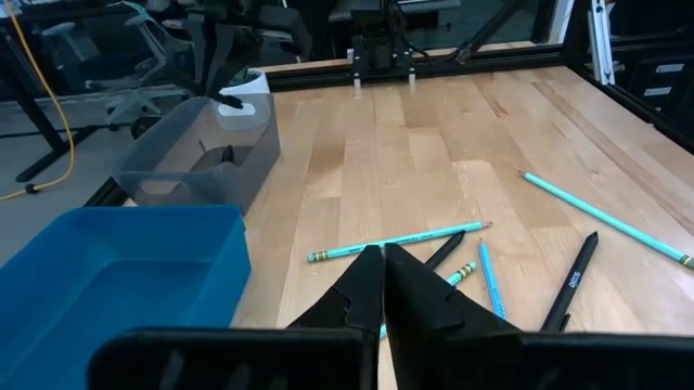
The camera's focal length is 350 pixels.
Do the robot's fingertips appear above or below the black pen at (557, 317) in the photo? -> above
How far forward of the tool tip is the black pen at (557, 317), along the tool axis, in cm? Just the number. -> 12.3
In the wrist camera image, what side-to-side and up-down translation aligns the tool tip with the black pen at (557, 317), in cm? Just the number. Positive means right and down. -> 14.9, 12.2
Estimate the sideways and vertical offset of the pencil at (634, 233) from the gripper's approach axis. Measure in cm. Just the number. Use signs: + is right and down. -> 25.5, 8.6
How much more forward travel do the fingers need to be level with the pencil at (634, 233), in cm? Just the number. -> 19.8
